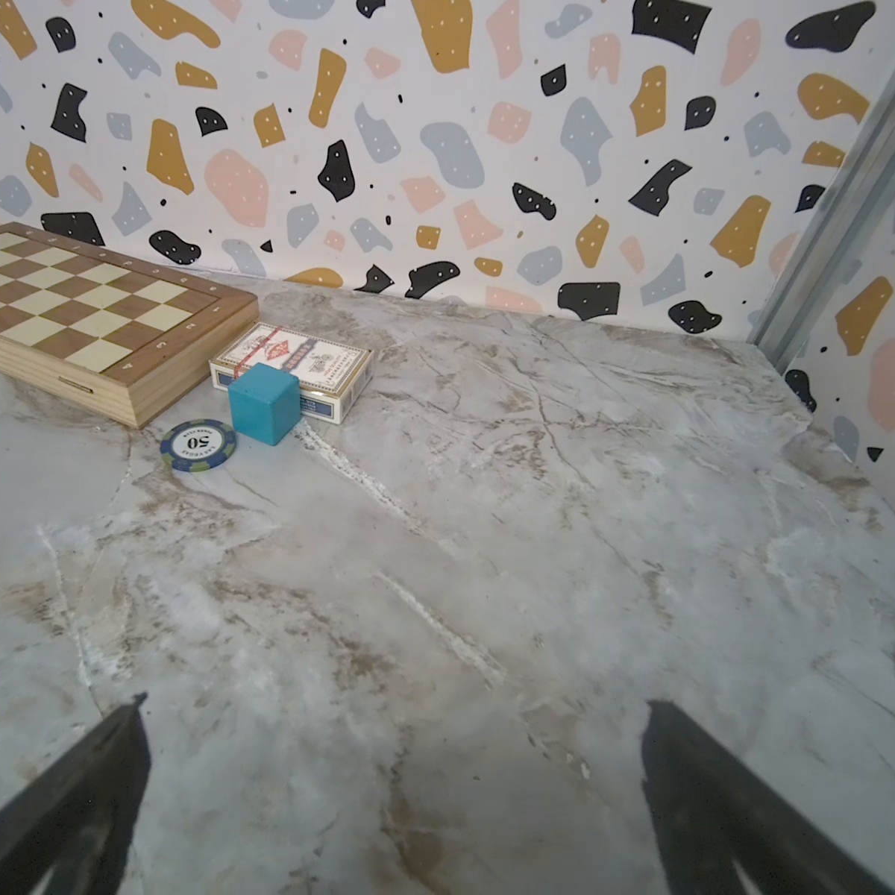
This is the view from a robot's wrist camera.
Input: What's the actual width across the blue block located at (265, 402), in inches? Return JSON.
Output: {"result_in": 1.7}
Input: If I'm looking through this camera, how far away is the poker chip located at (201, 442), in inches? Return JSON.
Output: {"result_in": 11.1}
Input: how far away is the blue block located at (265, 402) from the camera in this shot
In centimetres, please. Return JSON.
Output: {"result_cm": 27.3}
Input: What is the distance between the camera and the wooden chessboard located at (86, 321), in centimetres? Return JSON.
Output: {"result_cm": 31.2}
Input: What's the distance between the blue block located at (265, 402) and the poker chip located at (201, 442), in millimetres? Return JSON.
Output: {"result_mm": 45}
